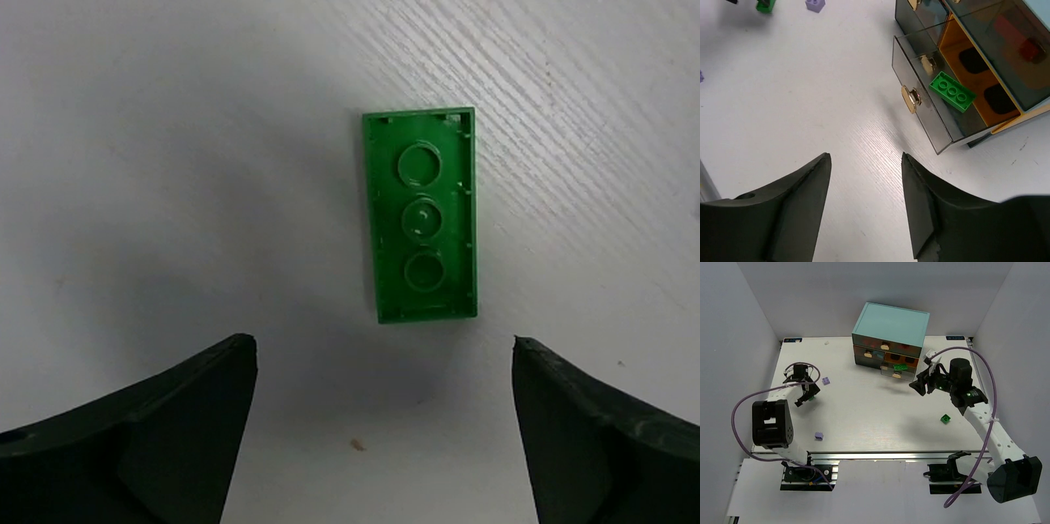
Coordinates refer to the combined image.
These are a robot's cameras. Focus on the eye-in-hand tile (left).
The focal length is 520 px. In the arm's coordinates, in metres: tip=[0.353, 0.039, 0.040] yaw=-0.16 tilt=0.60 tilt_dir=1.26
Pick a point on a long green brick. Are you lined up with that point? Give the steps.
Long green brick: pixel (421, 217)
Going straight down, the gripper lands at: (377, 323)
Offset right in the picture ≈ 0.014 m
Offset up in the picture ≈ 0.035 m
Picture right, in the arm's axes = (cos(yaw), sin(yaw)) = (cos(-0.16), sin(-0.16)) = (0.987, -0.159)
Picture up, in the arm's axes = (-sin(yaw), cos(yaw)) = (0.159, 0.987)
Move = offset right × picture right + offset up × picture up = 0.014 × (0.987, -0.159) + 0.035 × (0.159, 0.987) = (0.019, 0.032) m
Goal = tip + move = (0.353, 0.039) + (0.019, 0.032) = (0.372, 0.071) m
Length of the move = √(0.019² + 0.032²) = 0.037 m
Lined up (within 0.02 m)? 0.037 ≥ 0.02, so no
